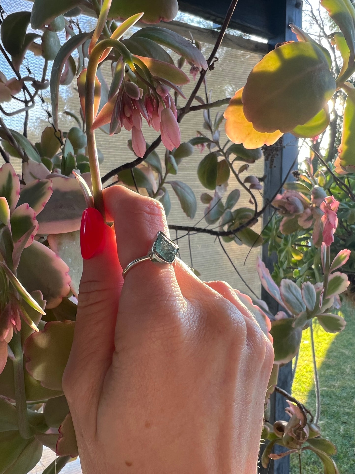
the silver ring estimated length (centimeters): 2.2
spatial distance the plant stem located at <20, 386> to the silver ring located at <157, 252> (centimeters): 7.6
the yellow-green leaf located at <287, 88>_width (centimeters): 3.8
